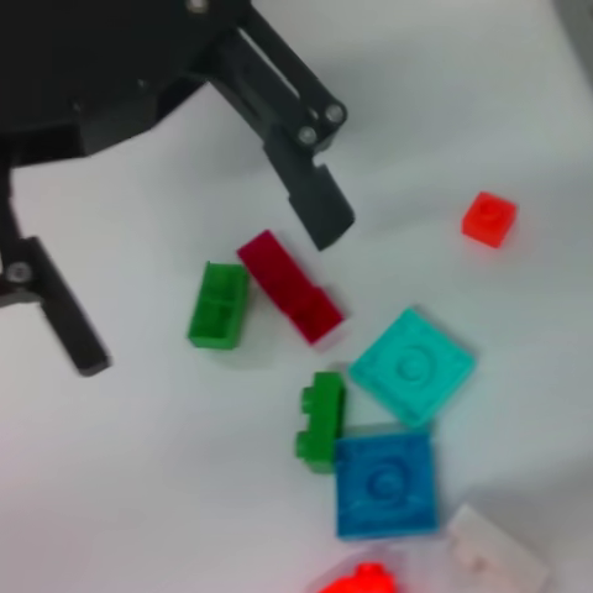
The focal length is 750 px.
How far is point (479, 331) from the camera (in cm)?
27.5
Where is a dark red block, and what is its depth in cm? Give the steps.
Pixel: (290, 284)
Opposite edges: (273, 300), (304, 273)
Span in pixels = sqrt((304 - 273)**2 + (300 - 273)**2) = 41 px
Physical span ~ 1.6 cm
Distance from the camera = focal length * physical span / span in pixels = 750 * 1.6 / 41 = 29.3 cm
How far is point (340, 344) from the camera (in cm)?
27.9
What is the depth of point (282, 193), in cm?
31.5
